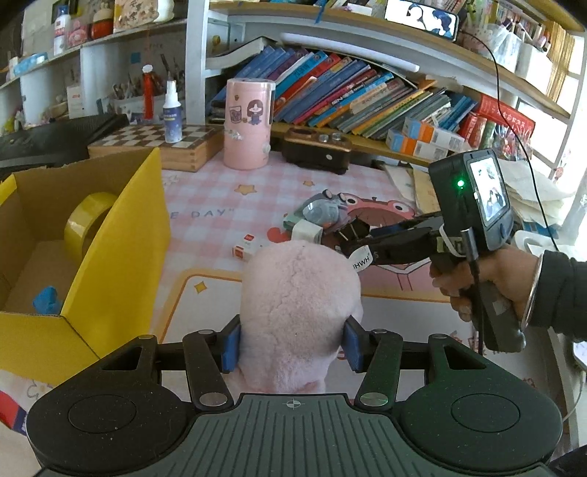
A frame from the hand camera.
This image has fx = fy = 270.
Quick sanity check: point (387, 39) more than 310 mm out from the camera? Yes
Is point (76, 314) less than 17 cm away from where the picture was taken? Yes
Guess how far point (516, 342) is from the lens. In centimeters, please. About 15.8 cm
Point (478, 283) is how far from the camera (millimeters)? About 166 mm
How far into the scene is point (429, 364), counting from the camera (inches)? About 3.1 in
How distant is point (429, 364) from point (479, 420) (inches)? About 1.4 in
